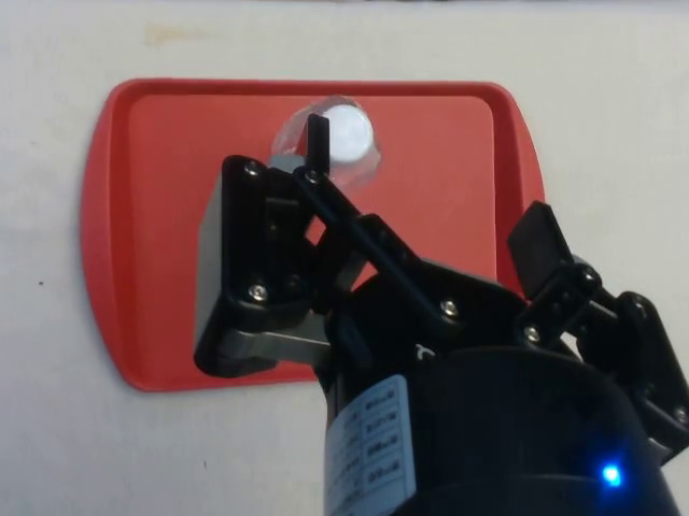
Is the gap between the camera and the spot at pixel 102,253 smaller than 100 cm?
yep
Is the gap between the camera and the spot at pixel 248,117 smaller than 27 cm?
nope
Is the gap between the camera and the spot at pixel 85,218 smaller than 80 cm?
yep
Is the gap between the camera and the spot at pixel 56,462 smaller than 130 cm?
yep
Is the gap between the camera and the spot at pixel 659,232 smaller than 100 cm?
yep
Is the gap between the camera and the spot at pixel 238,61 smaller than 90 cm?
yep
